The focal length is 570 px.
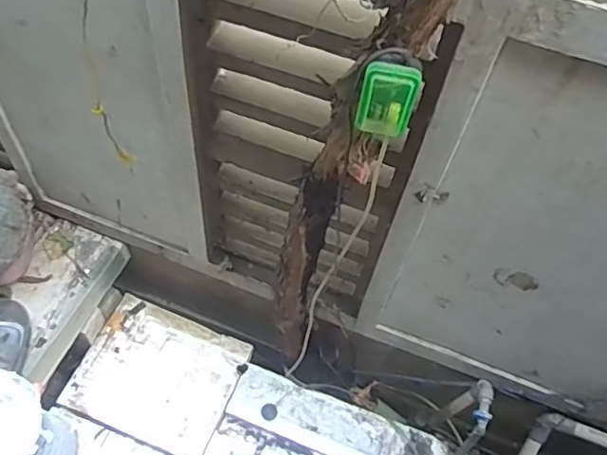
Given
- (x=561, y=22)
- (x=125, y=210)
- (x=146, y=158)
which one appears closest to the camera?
(x=561, y=22)

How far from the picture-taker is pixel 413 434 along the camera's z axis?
1343 millimetres

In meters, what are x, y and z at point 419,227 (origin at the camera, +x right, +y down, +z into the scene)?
(0.193, -0.001, 0.952)

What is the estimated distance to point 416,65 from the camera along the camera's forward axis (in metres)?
0.612

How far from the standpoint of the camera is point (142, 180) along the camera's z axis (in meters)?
1.164

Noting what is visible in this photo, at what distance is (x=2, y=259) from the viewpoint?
1.128 metres

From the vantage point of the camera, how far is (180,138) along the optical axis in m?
1.001

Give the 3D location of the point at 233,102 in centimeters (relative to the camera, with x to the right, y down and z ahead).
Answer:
(-11.7, -20.8, 95.2)

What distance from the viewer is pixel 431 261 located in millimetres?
1026

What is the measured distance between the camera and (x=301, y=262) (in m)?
1.059

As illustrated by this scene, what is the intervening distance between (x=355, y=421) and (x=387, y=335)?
0.763 feet

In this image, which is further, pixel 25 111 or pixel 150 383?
pixel 150 383

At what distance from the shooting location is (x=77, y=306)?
1.296 meters

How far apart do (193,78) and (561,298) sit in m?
0.717

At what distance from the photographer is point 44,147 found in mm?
1227

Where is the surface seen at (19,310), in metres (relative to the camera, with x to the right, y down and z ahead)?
(-0.631, 0.184, 1.238)

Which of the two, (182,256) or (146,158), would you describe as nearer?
(146,158)

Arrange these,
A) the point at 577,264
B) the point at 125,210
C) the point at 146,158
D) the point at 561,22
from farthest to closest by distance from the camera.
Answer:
the point at 125,210, the point at 146,158, the point at 577,264, the point at 561,22

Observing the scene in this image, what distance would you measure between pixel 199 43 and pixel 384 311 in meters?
0.674

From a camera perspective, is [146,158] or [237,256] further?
[237,256]

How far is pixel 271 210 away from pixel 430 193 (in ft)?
1.242

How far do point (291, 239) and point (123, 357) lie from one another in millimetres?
634

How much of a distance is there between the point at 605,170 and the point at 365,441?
0.862m
